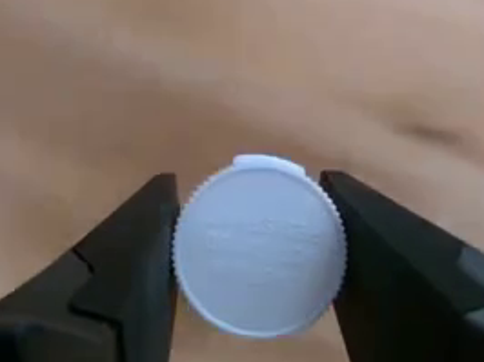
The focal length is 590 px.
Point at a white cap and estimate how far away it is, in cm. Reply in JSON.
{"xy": [259, 246], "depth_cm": 8.6}
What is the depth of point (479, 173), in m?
0.163
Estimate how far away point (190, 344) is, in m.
0.156
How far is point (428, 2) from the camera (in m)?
0.165
